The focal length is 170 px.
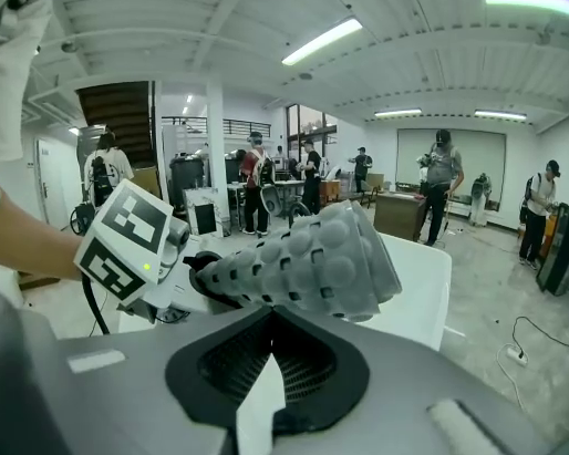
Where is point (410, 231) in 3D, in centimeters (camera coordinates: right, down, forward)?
(134.0, 5.4, 155.8)

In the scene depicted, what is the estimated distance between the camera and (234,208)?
3.067 metres

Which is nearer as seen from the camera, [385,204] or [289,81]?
[385,204]

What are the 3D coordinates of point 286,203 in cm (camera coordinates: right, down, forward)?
(3.9, -52.9, 358.4)

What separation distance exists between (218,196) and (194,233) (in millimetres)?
622

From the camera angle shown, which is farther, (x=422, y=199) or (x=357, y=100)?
(x=357, y=100)

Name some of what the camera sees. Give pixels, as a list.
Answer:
- bath mat (321,260)

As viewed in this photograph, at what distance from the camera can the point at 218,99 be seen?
2206 mm

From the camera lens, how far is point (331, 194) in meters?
4.355

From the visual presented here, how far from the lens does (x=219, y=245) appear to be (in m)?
2.231

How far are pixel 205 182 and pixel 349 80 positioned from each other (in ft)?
10.941

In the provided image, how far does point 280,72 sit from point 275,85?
45.6 cm

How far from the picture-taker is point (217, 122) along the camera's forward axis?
2315 mm

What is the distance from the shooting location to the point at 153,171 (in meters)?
1.935

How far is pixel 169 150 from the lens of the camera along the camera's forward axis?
9.354ft

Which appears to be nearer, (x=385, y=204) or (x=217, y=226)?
(x=385, y=204)

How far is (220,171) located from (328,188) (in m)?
2.749

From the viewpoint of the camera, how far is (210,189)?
2158 millimetres
